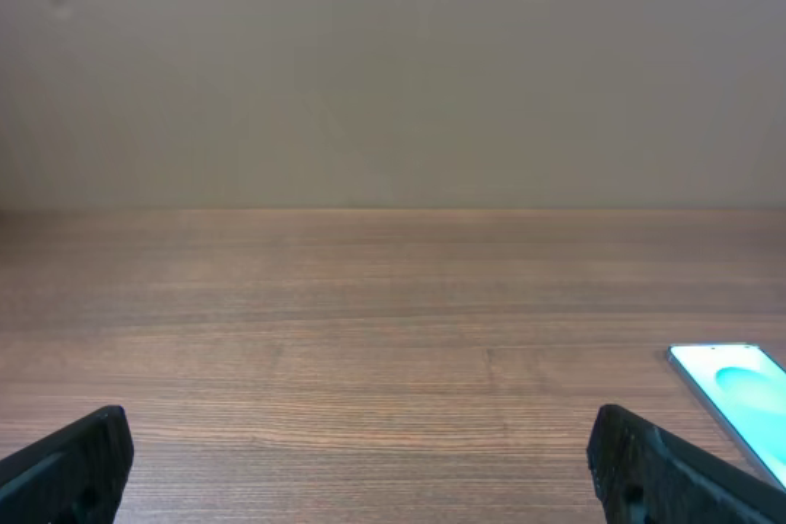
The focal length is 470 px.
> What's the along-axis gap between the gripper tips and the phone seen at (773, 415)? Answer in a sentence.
Projected onto the approach axis, the distance from the fingertips to the phone seen at (773, 415) comes to 16.2 cm.
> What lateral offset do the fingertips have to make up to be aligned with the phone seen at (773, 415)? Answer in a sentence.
Measured sideways from the fingers, the position of the phone seen at (773, 415) is 27.0 cm to the right.
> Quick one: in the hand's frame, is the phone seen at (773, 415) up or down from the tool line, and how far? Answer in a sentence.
The up/down move of the end effector in its own frame that lines it up with the phone seen at (773, 415) is 15.3 cm down.
